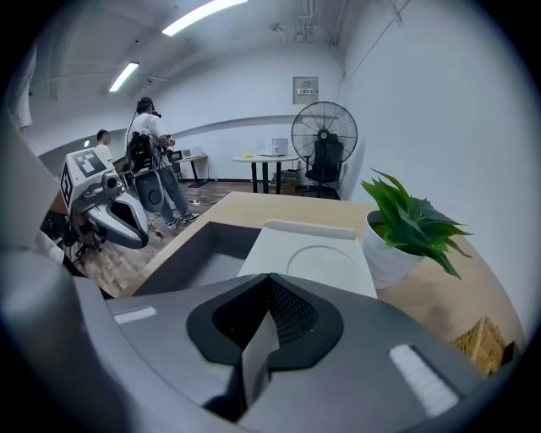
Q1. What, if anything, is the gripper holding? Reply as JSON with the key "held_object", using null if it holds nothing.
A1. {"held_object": null}

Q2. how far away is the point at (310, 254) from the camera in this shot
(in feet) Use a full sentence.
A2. The estimated depth of the point at (310, 254) from the camera is 0.5 feet.

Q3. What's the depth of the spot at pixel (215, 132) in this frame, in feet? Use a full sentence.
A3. In this image, the depth of the spot at pixel (215, 132) is roughly 8.5 feet.

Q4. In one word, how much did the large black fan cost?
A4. Unknown

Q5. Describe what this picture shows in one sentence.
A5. A fisheye view from a gripper shows a wooden table with a potted plant, a grey container and a pale flat item on it, in a white-walled room with people, a large fan and other tables in the background.

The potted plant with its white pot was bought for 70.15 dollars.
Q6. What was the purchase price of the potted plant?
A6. The potted plant was bought for 70.15 dollars.

